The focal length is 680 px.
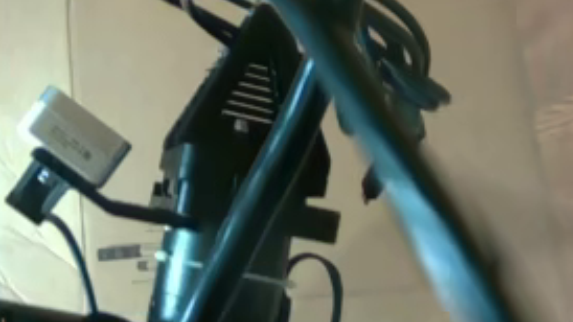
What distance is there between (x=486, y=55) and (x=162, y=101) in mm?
486

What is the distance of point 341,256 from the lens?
101.7cm

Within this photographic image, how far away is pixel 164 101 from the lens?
3.429 ft

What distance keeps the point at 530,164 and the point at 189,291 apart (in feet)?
2.794

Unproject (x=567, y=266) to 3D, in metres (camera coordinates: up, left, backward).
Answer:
(-0.139, -0.366, -0.969)

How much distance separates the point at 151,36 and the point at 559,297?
0.702 metres

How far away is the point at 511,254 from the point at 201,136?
0.825 metres

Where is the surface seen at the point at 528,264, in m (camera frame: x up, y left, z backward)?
(-0.144, -0.331, -1.015)

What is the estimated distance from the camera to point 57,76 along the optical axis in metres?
1.054

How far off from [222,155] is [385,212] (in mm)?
771

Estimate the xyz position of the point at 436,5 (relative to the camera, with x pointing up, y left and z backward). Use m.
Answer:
(0.233, -0.218, -1.057)

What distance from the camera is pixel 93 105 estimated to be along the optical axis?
1.046 m

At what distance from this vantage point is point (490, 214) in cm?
102.6

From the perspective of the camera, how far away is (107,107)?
41.18 inches

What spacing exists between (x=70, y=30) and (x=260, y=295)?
893 millimetres

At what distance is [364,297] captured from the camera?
3.323 ft

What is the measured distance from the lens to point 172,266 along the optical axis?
0.281m

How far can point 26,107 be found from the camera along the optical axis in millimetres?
1047
